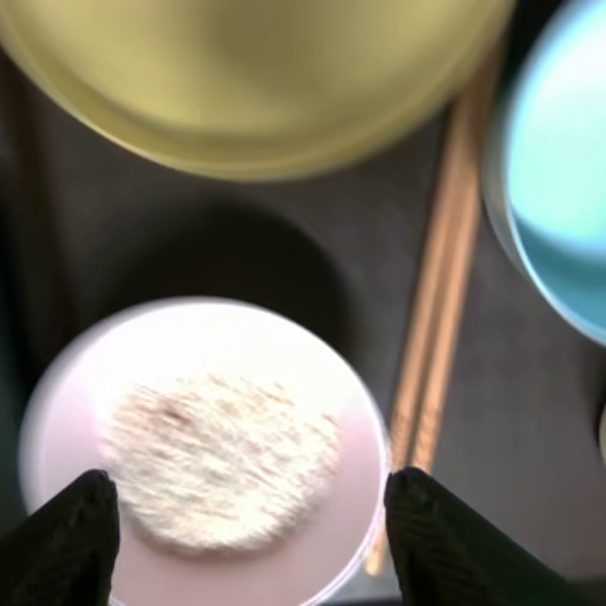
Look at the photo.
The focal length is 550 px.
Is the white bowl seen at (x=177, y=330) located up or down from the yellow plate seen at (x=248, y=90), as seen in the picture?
down
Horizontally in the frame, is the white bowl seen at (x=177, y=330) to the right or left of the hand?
left
